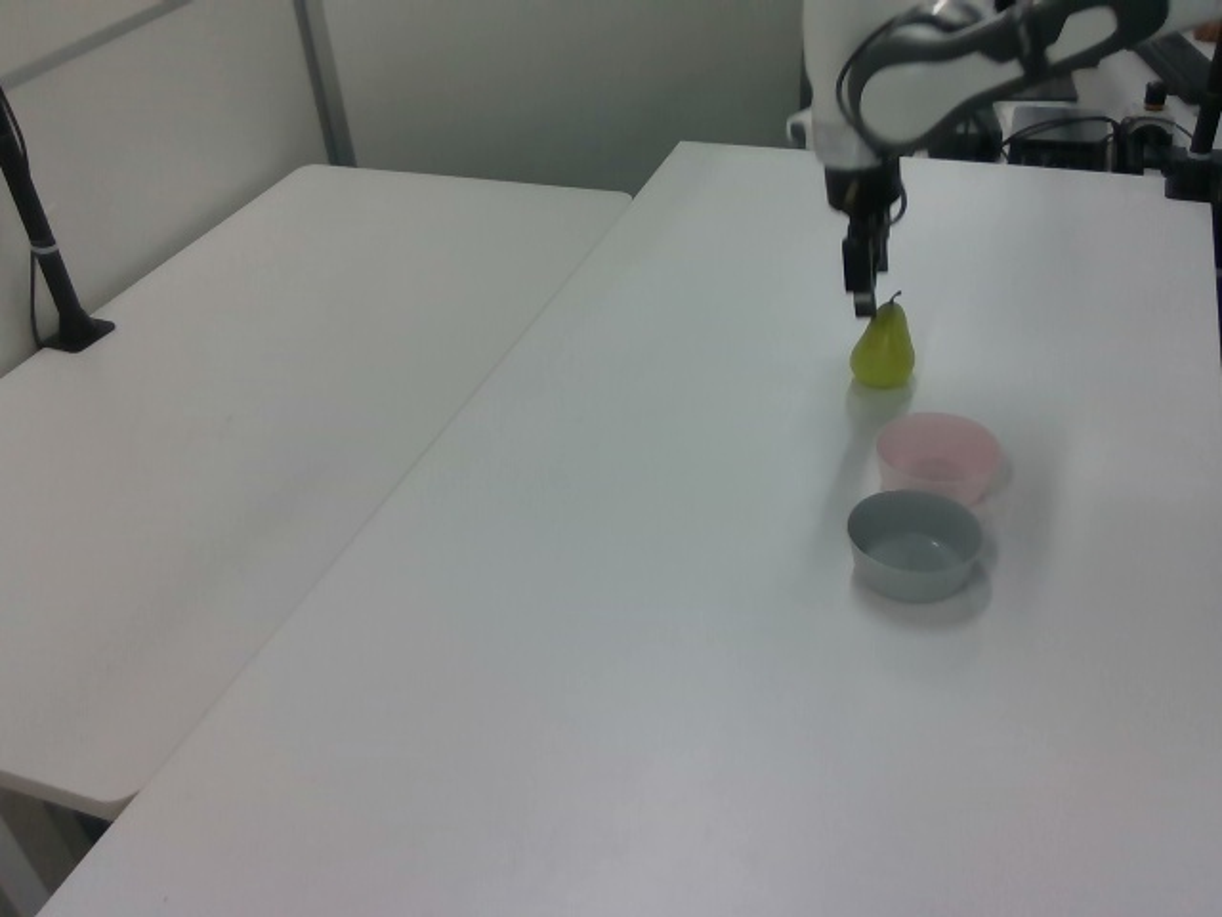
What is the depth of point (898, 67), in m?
0.961
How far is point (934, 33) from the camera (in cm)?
96.8
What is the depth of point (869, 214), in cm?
116.6
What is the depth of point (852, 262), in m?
1.168
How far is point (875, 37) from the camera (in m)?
1.055
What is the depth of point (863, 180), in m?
1.144
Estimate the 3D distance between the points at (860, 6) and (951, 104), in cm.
14.6
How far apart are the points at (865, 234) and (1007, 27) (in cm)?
29.1
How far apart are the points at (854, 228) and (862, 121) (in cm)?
18.2
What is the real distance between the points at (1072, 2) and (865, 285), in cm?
35.2
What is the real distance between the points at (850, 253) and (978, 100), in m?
0.235
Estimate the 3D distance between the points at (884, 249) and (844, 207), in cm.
12.5
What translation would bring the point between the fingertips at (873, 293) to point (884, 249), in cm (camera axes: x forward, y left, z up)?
1.0, -1.5, 5.0
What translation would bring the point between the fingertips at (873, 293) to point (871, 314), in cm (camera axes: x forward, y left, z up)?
-4.8, 1.3, -2.9
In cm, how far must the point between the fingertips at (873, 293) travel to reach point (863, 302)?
6.1
